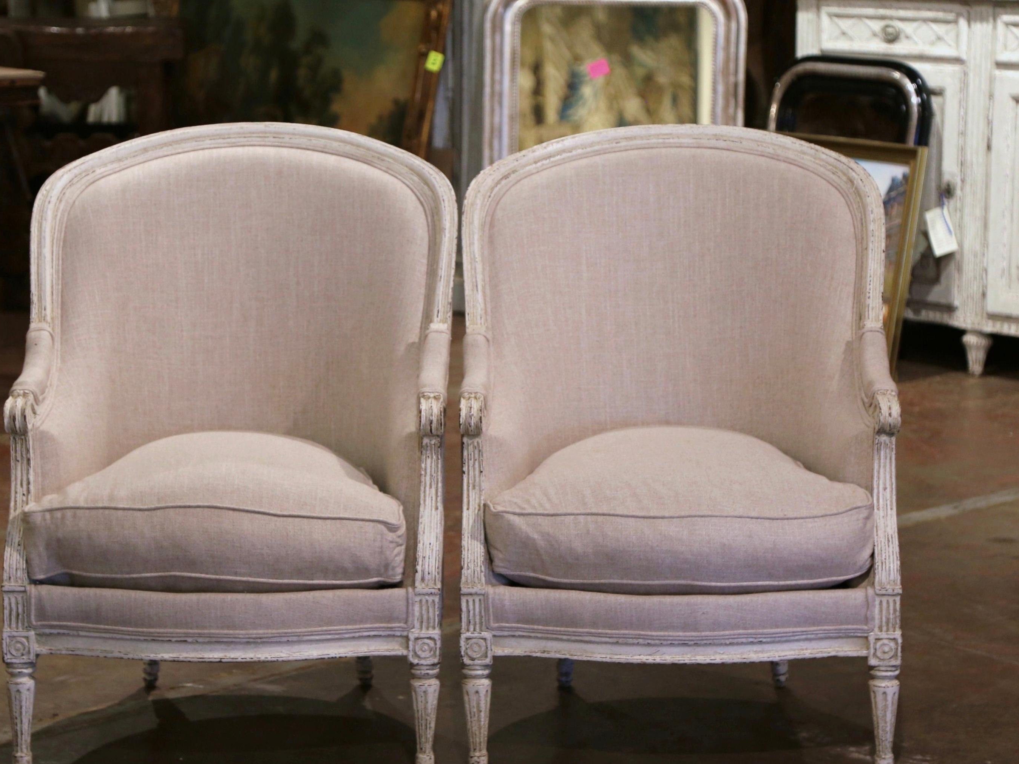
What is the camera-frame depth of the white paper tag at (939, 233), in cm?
922.9
